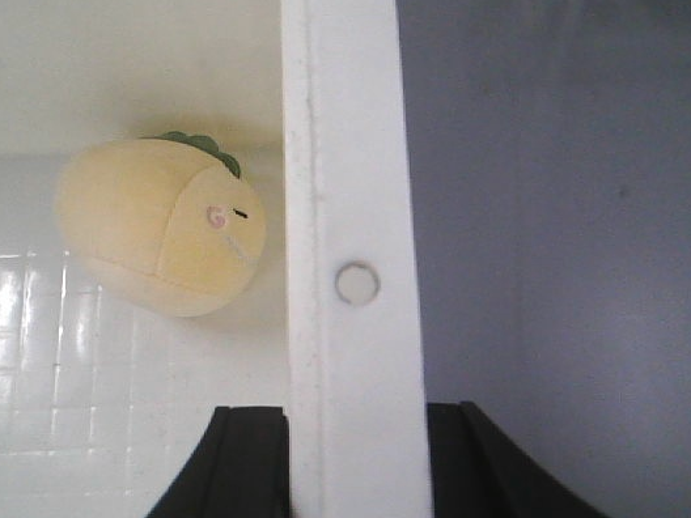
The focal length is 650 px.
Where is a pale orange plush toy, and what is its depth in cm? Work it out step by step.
Location: (161, 219)
Opposite edges: (67, 243), (263, 211)
Size in the image = sqrt((263 - 67)^2 + (243 - 211)^2) = 199 px
True size ≈ 8.8 cm
Distance = focal length * true size / size in the image = 650 * 8.8 / 199 = 28.7 cm
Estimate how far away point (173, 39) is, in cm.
24.7
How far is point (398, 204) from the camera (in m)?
0.10
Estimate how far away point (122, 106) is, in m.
0.29
